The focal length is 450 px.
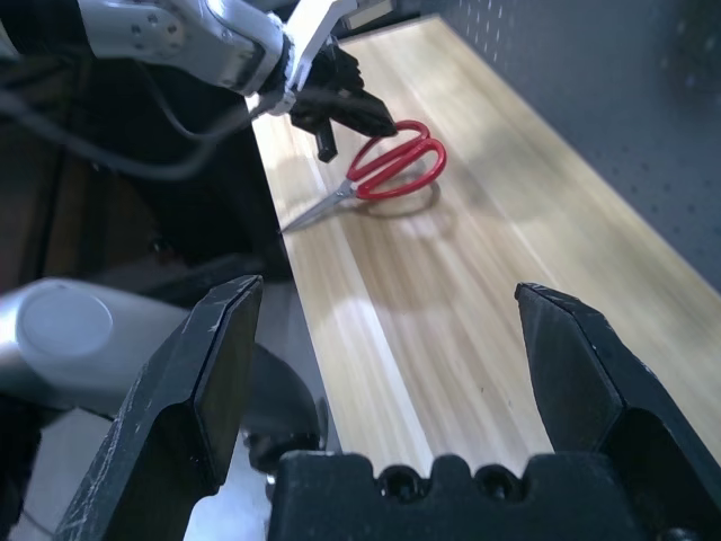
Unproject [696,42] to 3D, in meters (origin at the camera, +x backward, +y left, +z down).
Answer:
(-0.277, -0.215, -0.144)

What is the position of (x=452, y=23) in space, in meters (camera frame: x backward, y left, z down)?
(-0.582, -0.130, -0.327)

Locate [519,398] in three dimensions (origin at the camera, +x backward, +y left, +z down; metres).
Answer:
(-0.291, -0.109, 0.083)

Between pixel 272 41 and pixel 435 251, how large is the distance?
0.201 m

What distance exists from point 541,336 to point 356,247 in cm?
28.2

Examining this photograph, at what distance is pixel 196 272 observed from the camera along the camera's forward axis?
1.035 meters

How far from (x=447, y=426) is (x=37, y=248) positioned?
141.5 cm

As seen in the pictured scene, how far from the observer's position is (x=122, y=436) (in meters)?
0.071

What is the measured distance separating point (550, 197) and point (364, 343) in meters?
0.213

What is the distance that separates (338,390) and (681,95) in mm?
308

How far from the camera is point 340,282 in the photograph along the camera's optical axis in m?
0.365

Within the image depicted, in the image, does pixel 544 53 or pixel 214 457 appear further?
pixel 544 53

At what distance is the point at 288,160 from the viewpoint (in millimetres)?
466

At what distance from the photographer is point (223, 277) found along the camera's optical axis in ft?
3.340

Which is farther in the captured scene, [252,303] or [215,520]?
[215,520]

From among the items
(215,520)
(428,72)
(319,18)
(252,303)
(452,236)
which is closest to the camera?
(252,303)

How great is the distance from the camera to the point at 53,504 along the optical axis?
0.909 metres

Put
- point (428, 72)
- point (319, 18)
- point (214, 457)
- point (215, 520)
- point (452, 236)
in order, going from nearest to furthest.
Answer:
1. point (214, 457)
2. point (319, 18)
3. point (452, 236)
4. point (428, 72)
5. point (215, 520)

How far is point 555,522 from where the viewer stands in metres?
0.054

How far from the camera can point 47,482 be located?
937 millimetres

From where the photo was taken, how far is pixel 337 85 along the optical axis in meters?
0.352

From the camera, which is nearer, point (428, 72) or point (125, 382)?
point (125, 382)

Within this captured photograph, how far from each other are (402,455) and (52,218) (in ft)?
4.821
